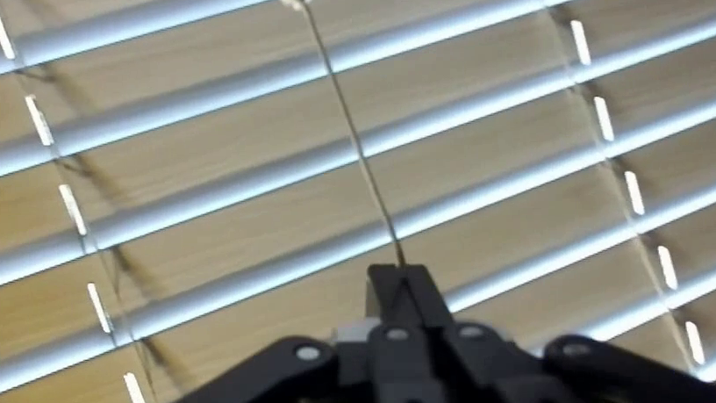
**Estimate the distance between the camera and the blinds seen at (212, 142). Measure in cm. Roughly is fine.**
31cm

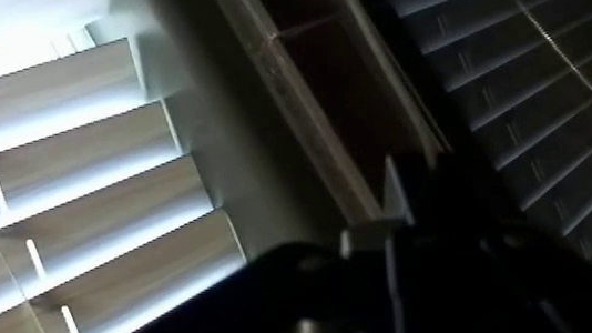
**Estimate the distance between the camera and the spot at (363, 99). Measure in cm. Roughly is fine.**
59cm

